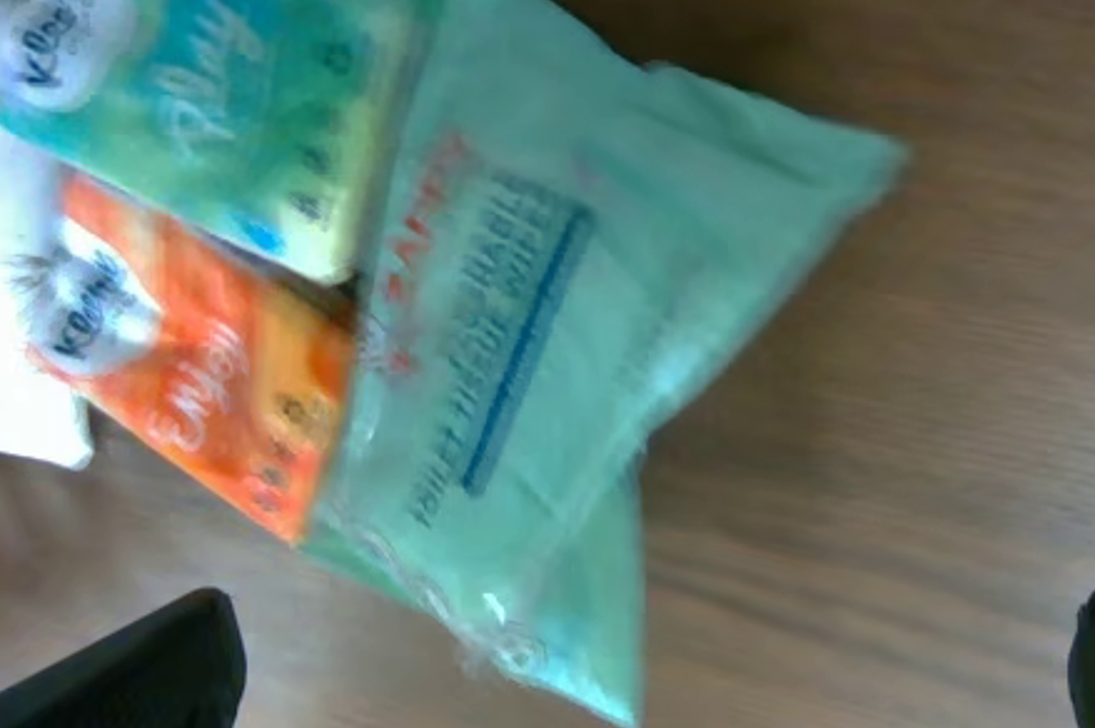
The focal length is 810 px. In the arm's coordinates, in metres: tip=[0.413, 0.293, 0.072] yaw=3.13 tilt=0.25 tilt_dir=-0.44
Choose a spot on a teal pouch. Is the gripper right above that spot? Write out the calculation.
Teal pouch: at (549, 370)
Spot straight below the gripper: (729, 394)
Gap right in the picture ~ -0.023 m
Gap up in the picture ~ 0.018 m
Picture right, in the arm's axes = (cos(yaw), sin(yaw)) = (cos(3.13), sin(3.13)) = (-1.000, 0.012)
Picture up, in the arm's axes = (-sin(yaw), cos(yaw)) = (-0.012, -1.000)
Move = gap right * picture right + gap up * picture up = -0.023 * (-1.000, 0.012) + 0.018 * (-0.012, -1.000) = (0.023, -0.018) m
Goal = tip + move = (0.413, 0.293) + (0.023, -0.018) = (0.436, 0.275) m
Length of the move = sqrt(0.023**2 + (-0.018)**2) = 0.029 m
Lined up (within 0.02 m)? 0.029 >= 0.02, so no
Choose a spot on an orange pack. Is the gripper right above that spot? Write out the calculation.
Orange pack: at (188, 382)
Spot straight below the gripper: (729, 394)
Gap right in the picture ~ -0.107 m
Gap up in the picture ~ 0.002 m
Picture right, in the arm's axes = (cos(yaw), sin(yaw)) = (cos(3.13), sin(3.13)) = (-1.000, 0.012)
Picture up, in the arm's axes = (-sin(yaw), cos(yaw)) = (-0.012, -1.000)
Move = gap right * picture right + gap up * picture up = -0.107 * (-1.000, 0.012) + 0.002 * (-0.012, -1.000) = (0.107, -0.003) m
Goal = tip + move = (0.413, 0.293) + (0.107, -0.003) = (0.520, 0.290) m
Length of the move = sqrt(0.107**2 + (-0.003)**2) = 0.107 m
Lined up (within 0.02 m)? 0.107 >= 0.02, so no
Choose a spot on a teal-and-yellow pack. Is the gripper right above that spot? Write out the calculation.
Teal-and-yellow pack: at (225, 68)
Spot straight below the gripper: (729, 394)
Gap right in the picture ~ -0.085 m
Gap up in the picture ~ 0.063 m
Picture right, in the arm's axes = (cos(yaw), sin(yaw)) = (cos(3.13), sin(3.13)) = (-1.000, 0.012)
Picture up, in the arm's axes = (-sin(yaw), cos(yaw)) = (-0.012, -1.000)
Move = gap right * picture right + gap up * picture up = -0.085 * (-1.000, 0.012) + 0.063 * (-0.012, -1.000) = (0.084, -0.064) m
Goal = tip + move = (0.413, 0.293) + (0.084, -0.064) = (0.497, 0.229) m
Length of the move = sqrt(0.084**2 + (-0.064)**2) = 0.106 m
Lined up (within 0.02 m)? 0.106 >= 0.02, so no
